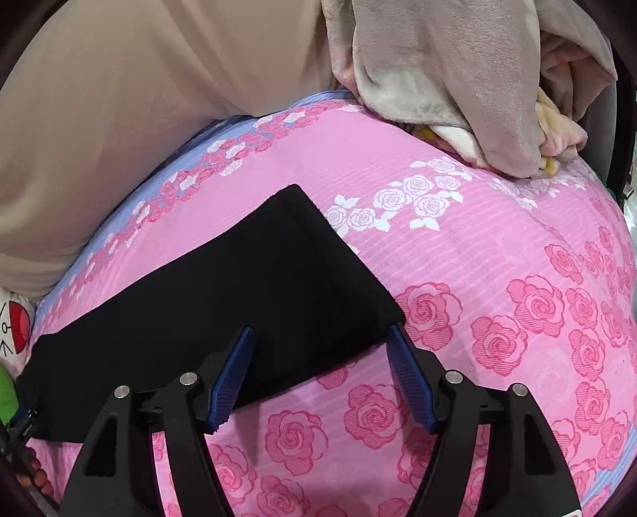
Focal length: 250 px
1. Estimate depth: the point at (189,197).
299 mm
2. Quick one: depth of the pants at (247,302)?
147 mm
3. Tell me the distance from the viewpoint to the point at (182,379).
69 mm
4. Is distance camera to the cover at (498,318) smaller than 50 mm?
No
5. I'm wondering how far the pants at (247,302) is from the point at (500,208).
185 mm
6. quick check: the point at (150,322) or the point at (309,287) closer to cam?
The point at (309,287)
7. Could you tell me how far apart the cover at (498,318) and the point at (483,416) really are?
60 mm
